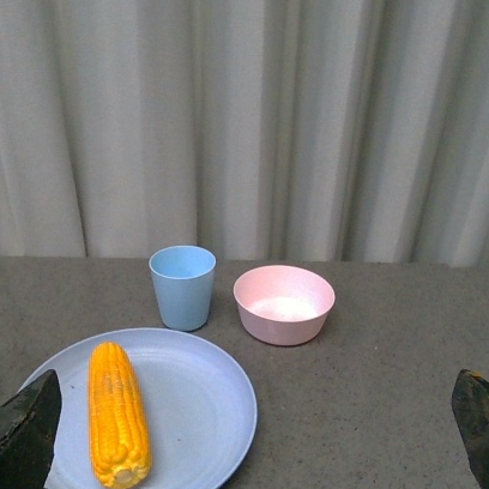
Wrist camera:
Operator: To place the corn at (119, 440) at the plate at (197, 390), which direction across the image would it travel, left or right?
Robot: Right
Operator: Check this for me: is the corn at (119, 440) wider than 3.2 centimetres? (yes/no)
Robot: Yes
